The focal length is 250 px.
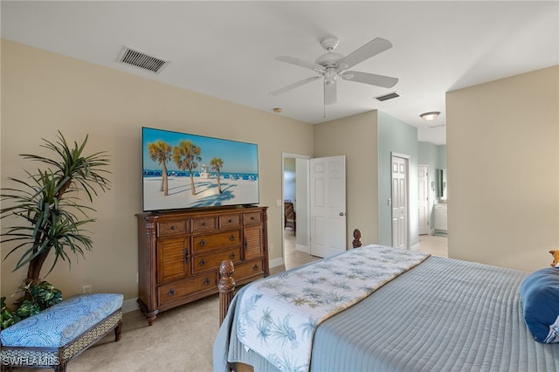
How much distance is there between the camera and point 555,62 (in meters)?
2.62

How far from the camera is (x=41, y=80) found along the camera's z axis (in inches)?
90.6

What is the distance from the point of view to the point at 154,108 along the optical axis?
9.86ft

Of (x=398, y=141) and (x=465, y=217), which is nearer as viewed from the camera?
(x=465, y=217)

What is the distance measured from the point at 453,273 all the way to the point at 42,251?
3.19 m

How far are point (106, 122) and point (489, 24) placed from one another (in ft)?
12.1

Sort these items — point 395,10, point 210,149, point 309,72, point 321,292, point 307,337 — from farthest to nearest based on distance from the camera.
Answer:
point 210,149, point 309,72, point 395,10, point 321,292, point 307,337

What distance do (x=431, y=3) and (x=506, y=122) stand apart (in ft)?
7.12

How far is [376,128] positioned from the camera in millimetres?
4164

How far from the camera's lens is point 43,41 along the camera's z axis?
2186 mm

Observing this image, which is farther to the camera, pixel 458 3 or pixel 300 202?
pixel 300 202

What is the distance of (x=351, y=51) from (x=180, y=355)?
310 centimetres

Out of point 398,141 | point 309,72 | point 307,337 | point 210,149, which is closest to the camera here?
point 307,337

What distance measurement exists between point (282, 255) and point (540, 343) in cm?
365

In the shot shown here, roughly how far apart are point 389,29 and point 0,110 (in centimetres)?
337

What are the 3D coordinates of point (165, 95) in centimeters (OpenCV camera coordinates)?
(-144, -114, 309)

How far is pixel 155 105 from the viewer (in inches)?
118

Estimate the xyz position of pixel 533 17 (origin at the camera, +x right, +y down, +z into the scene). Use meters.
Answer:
(1.99, -1.32, 1.92)

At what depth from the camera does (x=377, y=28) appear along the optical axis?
2023 millimetres

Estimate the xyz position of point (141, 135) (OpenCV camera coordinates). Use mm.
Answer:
(-1631, -592, 2887)

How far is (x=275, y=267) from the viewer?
4297 mm

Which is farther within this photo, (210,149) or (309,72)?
(210,149)

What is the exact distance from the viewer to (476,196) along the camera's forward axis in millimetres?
3229
